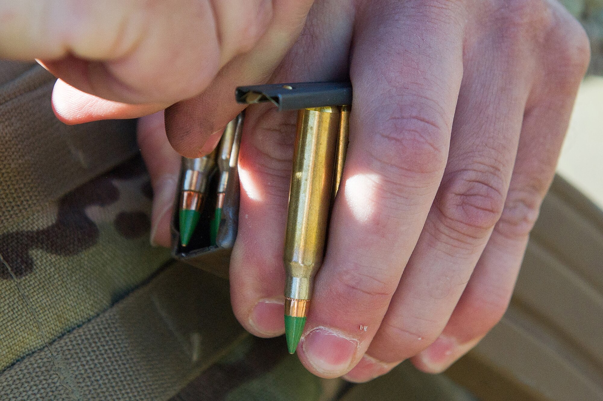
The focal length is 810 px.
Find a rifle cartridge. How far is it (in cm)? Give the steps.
Location: (307, 211)
Edges: (291, 352), (320, 108)
Size in the image = sqrt((320 - 291)^2 + (352 - 108)^2) = 246 px
True size: about 5.5 cm
Depth = focal length * true size / size in the image = 810 * 5.5 / 246 = 18.1 cm
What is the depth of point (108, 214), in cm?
20.9
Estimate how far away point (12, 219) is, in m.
0.188
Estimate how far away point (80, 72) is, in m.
0.146
